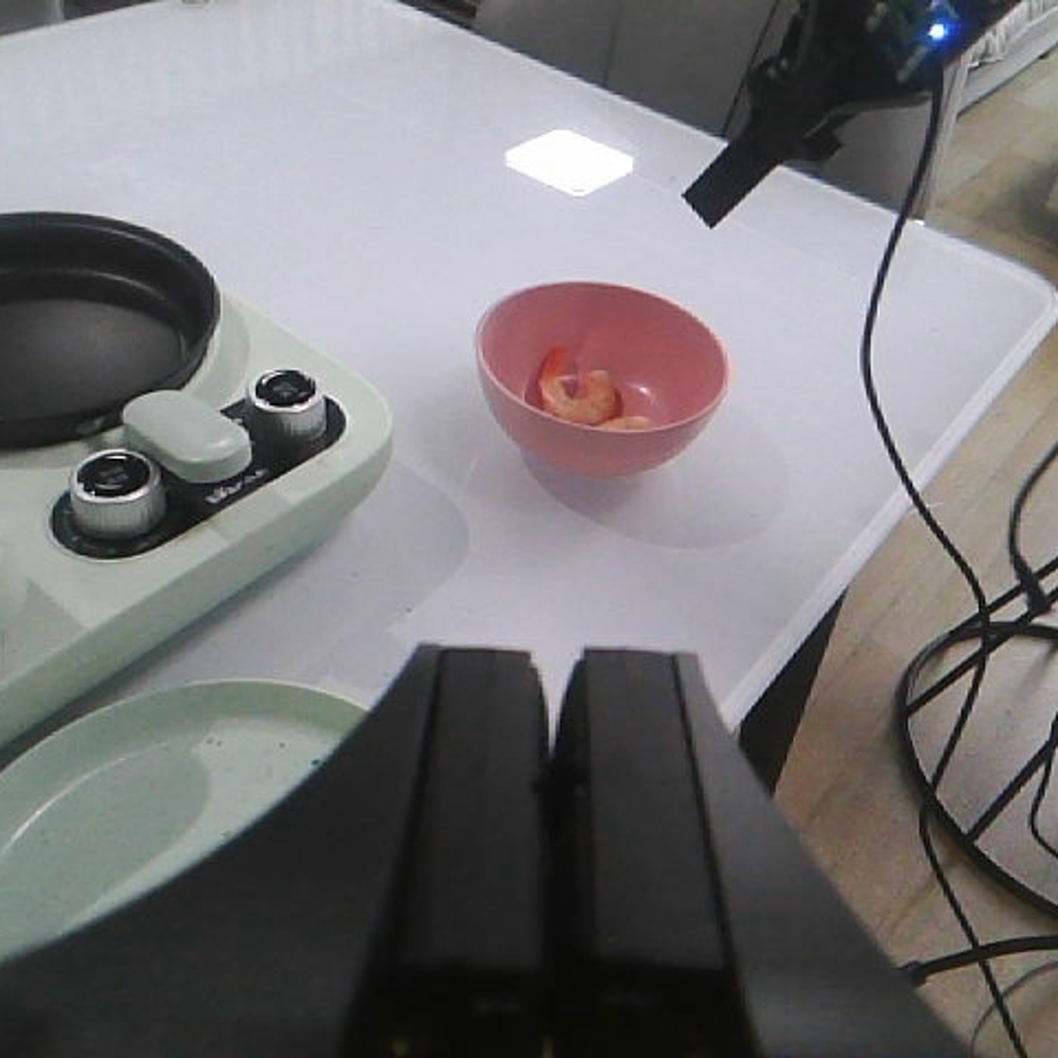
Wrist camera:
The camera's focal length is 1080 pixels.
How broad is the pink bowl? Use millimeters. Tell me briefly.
roughly 133 millimeters

